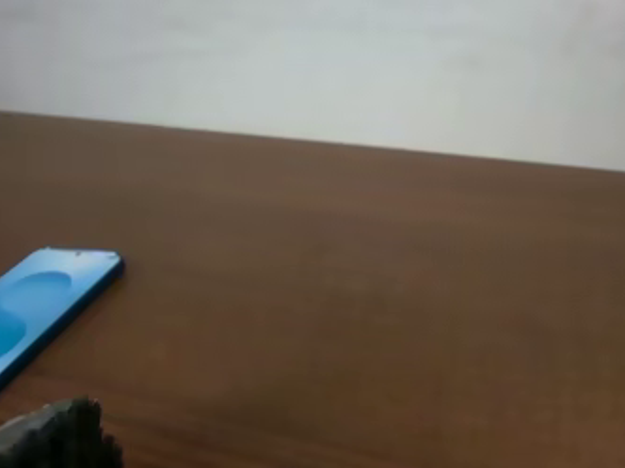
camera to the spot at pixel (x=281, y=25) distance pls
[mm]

628mm

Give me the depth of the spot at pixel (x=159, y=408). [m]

0.350m

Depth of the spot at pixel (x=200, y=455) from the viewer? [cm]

32.0cm

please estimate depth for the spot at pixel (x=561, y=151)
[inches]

23.2in

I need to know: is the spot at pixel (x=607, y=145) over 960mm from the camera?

nope

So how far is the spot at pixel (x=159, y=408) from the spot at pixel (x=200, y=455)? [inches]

1.7in

